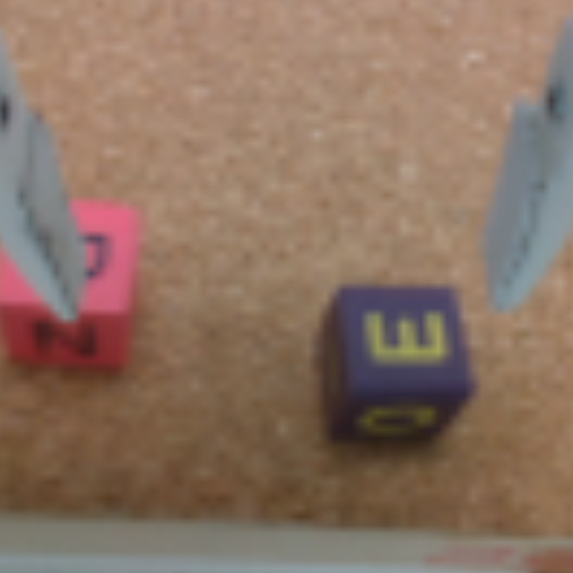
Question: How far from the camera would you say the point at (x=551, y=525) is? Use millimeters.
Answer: 263 mm.

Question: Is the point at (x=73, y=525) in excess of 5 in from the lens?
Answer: Yes.

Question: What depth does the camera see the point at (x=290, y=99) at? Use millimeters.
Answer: 326 mm.

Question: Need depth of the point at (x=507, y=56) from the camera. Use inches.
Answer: 13.8 in.

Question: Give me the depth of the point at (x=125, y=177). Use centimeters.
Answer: 30.1 cm.

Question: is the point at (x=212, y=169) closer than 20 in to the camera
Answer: Yes.

